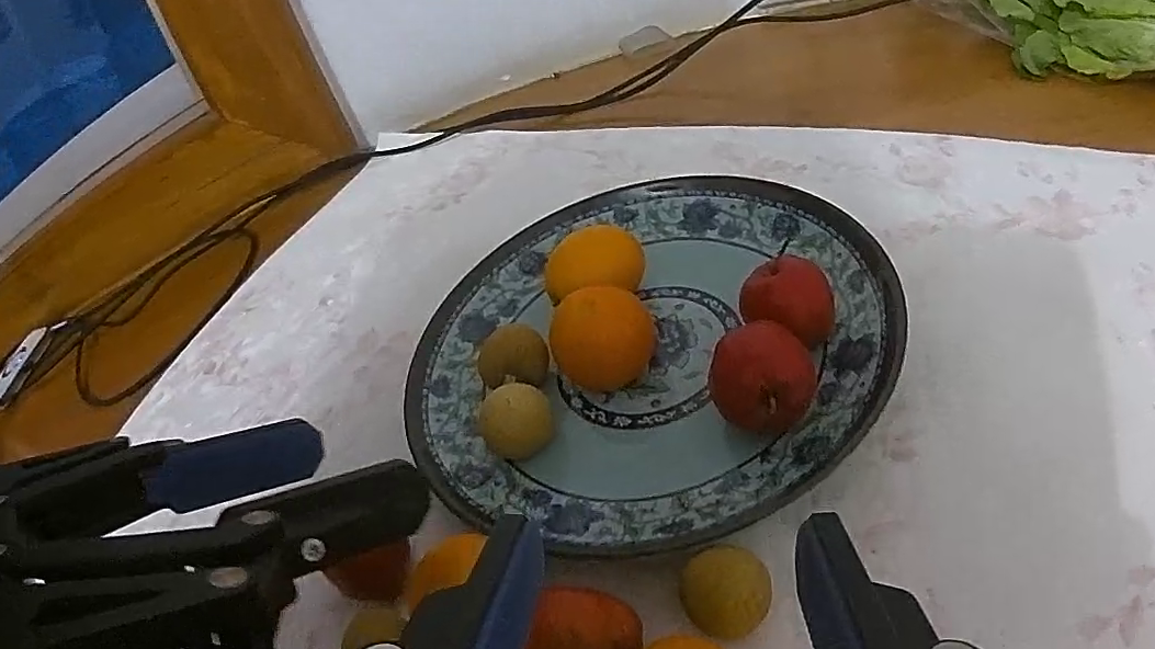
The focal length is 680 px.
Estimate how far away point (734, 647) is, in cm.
16.4
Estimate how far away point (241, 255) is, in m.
0.416
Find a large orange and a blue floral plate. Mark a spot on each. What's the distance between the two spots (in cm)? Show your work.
Large orange: at (595, 257), depth ≈ 23.8 cm
Blue floral plate: at (644, 469), depth ≈ 20.5 cm
Gap across the image ≈ 7.3 cm
Depth gap = 23.8 − 20.5 = 3.3 cm
Straight-line distance = √(gap across the image² + depth gap²) = √(7.3² + 3.3²) = 8.0 cm
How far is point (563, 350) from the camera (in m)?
0.219
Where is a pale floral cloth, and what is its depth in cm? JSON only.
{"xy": [1150, 444], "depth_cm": 16.7}
